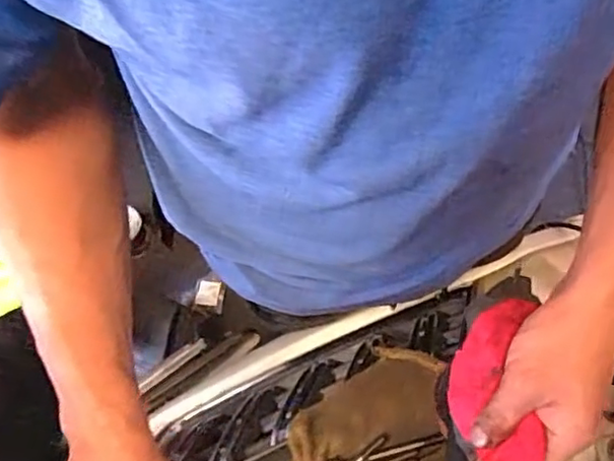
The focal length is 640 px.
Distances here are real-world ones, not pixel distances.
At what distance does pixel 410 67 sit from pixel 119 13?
107mm

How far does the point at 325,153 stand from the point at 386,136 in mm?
30

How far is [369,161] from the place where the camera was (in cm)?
29.6

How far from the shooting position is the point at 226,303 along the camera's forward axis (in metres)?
1.60

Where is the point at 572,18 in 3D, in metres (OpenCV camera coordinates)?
(0.100, -0.079, 0.234)

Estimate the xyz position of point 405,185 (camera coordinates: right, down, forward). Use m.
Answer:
(0.049, -0.021, 0.307)

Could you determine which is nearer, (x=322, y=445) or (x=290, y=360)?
(x=322, y=445)

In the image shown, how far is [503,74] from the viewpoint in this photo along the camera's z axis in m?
0.25

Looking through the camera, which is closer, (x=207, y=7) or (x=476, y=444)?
(x=207, y=7)

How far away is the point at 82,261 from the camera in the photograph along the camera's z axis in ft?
1.28

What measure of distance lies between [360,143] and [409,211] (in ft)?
0.18

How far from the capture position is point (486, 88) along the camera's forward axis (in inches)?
10.24

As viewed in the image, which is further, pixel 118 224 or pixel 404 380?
pixel 404 380

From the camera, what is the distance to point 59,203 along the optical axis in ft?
1.27

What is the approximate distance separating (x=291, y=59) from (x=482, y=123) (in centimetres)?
9.0

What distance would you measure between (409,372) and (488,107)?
0.32 metres

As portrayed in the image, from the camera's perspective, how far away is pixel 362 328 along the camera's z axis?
0.65 meters

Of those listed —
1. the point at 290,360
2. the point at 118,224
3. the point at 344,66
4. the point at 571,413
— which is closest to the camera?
the point at 344,66

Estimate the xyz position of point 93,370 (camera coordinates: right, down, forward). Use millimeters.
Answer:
(-122, 82, 387)

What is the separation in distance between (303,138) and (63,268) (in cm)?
18.1

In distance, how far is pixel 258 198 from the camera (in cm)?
34.4

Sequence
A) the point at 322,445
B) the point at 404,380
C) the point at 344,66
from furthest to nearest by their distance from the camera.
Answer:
1. the point at 404,380
2. the point at 322,445
3. the point at 344,66

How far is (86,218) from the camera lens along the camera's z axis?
39.7cm
